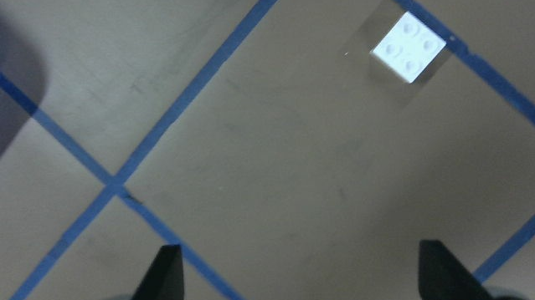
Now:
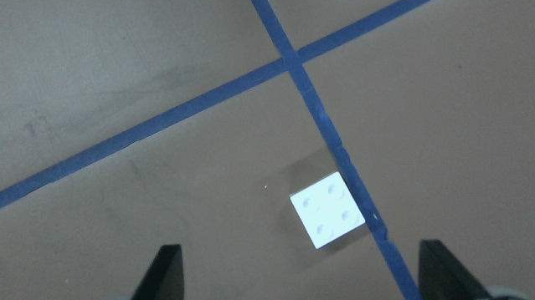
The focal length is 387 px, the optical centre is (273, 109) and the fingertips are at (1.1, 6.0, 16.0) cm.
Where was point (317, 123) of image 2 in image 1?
out of view
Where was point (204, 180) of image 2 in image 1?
[293, 69]
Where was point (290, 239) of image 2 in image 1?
[384, 86]
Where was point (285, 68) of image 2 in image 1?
out of view
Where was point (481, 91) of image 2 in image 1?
out of view
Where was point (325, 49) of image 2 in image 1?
out of view
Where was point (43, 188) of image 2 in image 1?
[169, 129]
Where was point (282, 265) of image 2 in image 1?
[386, 108]
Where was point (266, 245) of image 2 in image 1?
[367, 98]
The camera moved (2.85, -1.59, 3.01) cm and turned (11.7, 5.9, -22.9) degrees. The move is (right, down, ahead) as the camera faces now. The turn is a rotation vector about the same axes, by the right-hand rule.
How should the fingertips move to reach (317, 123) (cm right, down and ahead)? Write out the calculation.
Match in image 1: out of view, so can't triangulate
Depth by eye ≈ 24.8 cm
Right of the camera = (x - centre x) × depth / focal length = (317 - 273) × 24.8 / 387 = 2.8 cm
Down from the camera = (y - centre y) × depth / focal length = (123 - 109) × 24.8 / 387 = 0.9 cm
Offset = (right, down, depth) - fingertips = (2.8, 0.9, 24.8) - (1.1, 6.0, 16.0) = (1.7, -5.1, 8.8) cm
Would the fingertips close on that exact spot? no
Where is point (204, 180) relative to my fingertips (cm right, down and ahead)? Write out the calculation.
Match in image 1: (293, 69)
Lens distortion: small
Corrected for the turn = (293, 69) rotated by (-11.7, -5.9, 22.9) degrees = (252, 149)
Parallax in x = 252 - 204 = 48 px
Pixels from centre = 252 - 273 = -21 px
Depth = (focal length × move right - pixels from centre × move ahead) / parallax = (387 × 2.85 - (-21) × 3.01) / 48 = (1102.95 - (-63.21)) / 48 = 1166.16 / 48 = 24.3 cm
Right of the camera = (x - centre x) × depth / focal length = (204 - 273) × 24.3 / 387 = -4.3 cm
Down from the camera = (y - centre y) × depth / focal length = (180 - 109) × 24.3 / 387 = 4.5 cm
Offset = (right, down, depth) - fingertips = (-4.3, 4.5, 24.3) - (1.1, 6.0, 16.0) = (-5.4, -1.5, 8.3) cm
Would the fingertips close on that exact spot? no
